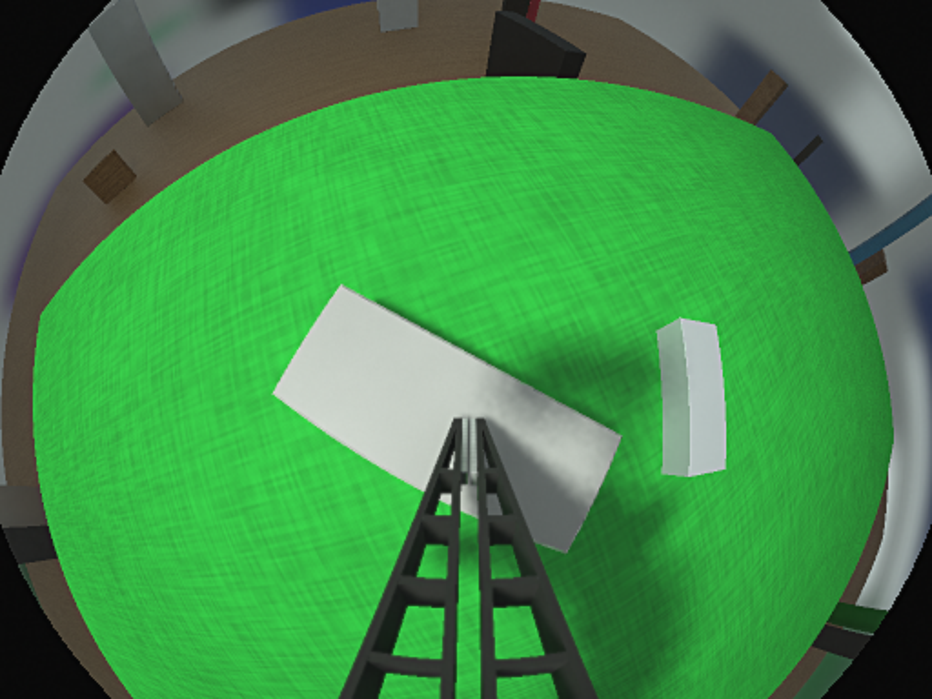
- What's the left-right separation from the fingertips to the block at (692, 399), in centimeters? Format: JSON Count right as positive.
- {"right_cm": 10.9}
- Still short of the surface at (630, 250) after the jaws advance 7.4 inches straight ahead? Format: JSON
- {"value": false}
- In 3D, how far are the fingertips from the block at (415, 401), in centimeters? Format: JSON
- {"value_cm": 2.0}
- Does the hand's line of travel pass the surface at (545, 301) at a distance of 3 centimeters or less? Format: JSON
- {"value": false}
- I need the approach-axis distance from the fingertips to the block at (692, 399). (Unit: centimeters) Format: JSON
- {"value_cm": 1.8}
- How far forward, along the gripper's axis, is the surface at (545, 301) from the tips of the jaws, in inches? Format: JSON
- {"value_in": 2.5}
